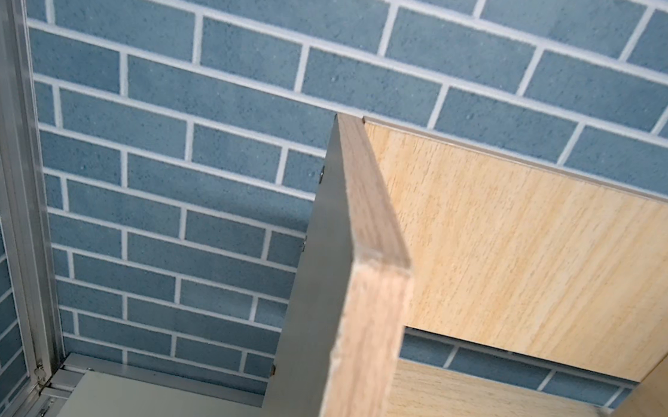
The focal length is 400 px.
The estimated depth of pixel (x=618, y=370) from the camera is 8.7 inches.
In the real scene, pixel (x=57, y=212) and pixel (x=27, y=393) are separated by 8.6 inches, point to point.
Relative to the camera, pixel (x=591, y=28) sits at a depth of 14.4 inches.
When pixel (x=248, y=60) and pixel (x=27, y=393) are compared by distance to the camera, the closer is pixel (x=248, y=60).
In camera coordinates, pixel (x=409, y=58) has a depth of 14.7 inches.
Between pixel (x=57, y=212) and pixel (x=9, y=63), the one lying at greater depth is pixel (x=57, y=212).
